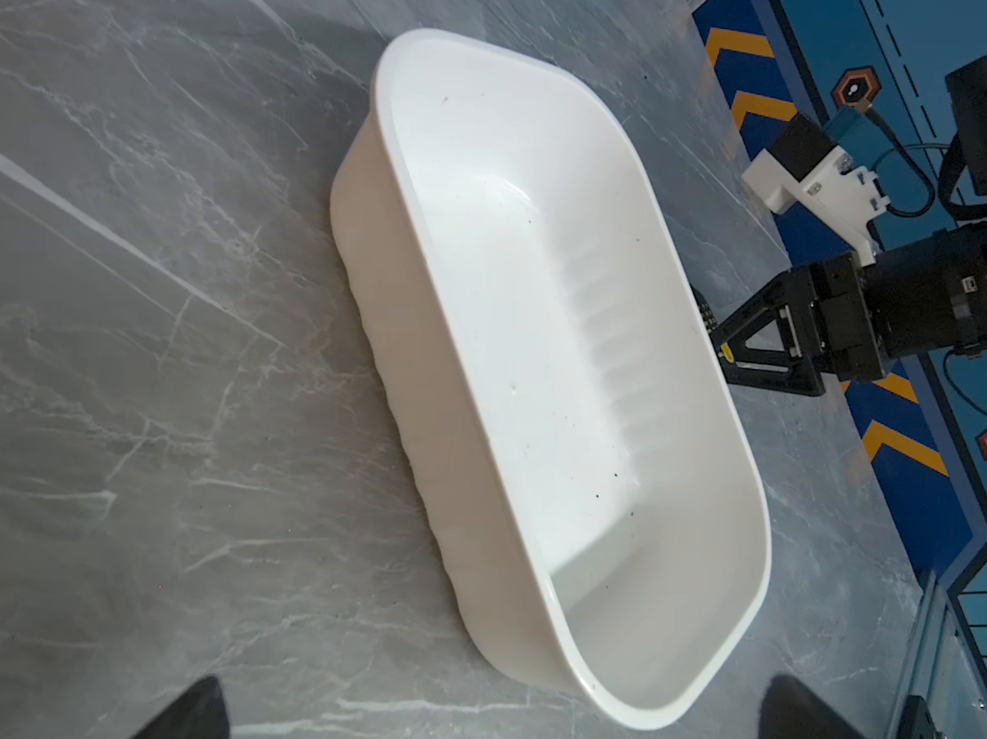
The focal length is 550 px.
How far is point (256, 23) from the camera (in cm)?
22.9
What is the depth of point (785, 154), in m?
0.330
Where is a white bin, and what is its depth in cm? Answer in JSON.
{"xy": [586, 474], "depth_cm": 28.3}
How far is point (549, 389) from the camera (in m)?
0.281
